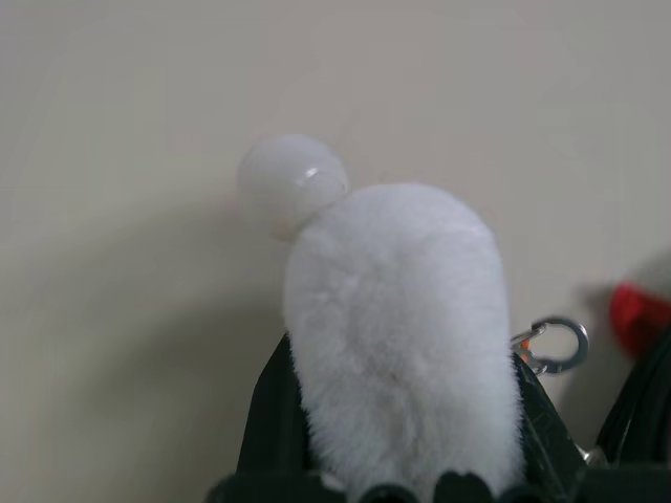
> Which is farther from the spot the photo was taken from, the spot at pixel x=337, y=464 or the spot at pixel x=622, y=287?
The more distant is the spot at pixel x=622, y=287.
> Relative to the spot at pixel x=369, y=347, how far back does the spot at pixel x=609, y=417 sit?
Around 6.4 cm, I think.
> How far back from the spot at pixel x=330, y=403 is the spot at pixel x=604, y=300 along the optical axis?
Roughly 8.1 cm.
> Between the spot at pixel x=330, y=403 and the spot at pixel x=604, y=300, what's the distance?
Around 12.6 cm.
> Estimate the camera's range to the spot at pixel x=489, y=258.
Close to 6.8 cm.
